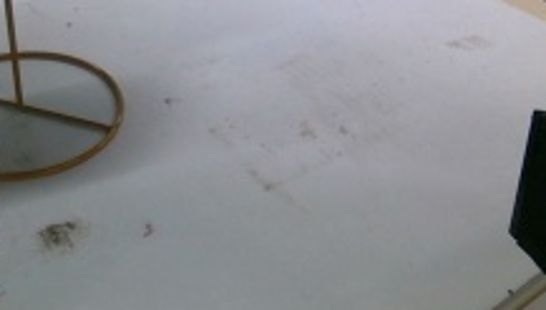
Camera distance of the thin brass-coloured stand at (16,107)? About 410 mm
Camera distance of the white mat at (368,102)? About 500 mm
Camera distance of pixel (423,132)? About 480 mm
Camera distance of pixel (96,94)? About 441 mm
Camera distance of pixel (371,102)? About 501 mm
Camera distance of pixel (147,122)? About 425 mm
